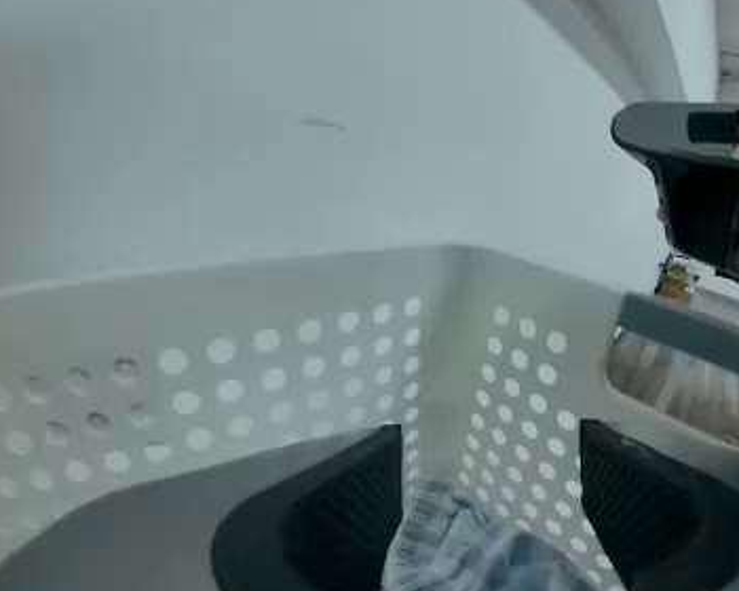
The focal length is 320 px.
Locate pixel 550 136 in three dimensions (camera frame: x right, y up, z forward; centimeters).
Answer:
(35.0, 33.6, 53.3)

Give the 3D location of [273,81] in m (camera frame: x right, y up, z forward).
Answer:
(-0.103, 0.194, 0.278)

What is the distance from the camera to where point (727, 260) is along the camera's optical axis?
12.3cm

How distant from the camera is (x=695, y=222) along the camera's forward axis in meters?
0.139

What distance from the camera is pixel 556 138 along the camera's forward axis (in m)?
0.549

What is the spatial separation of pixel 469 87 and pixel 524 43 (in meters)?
0.169

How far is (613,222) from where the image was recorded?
3.112 ft

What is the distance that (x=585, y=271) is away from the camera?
92.2 centimetres

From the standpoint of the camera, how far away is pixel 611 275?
115.8 centimetres

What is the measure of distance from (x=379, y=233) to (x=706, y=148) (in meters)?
0.354

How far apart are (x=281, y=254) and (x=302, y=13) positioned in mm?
240

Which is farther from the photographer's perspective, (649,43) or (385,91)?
(649,43)

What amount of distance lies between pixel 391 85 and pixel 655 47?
2.808 ft

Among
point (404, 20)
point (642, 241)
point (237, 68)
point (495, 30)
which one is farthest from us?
point (642, 241)

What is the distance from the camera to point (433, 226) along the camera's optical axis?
0.457 meters

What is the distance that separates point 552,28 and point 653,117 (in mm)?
523

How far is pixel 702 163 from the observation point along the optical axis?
0.107m

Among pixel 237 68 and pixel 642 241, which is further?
pixel 642 241

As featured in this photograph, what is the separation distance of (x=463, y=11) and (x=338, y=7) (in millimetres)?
189

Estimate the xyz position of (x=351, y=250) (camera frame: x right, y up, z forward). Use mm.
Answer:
(-23, 54, 398)

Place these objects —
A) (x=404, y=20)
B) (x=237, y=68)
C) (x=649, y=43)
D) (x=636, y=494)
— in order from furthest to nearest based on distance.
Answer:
(x=649, y=43)
(x=404, y=20)
(x=237, y=68)
(x=636, y=494)

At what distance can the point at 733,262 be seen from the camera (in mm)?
119

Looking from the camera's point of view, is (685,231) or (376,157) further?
(376,157)
